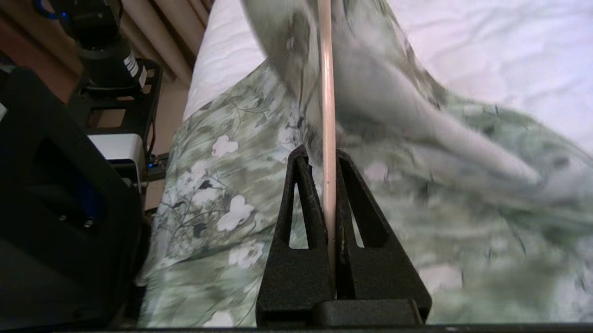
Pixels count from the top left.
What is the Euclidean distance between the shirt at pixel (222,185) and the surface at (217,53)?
Around 34 centimetres.
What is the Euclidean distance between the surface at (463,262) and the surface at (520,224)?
Around 6 centimetres.
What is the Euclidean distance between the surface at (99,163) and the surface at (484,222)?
Around 45 centimetres.
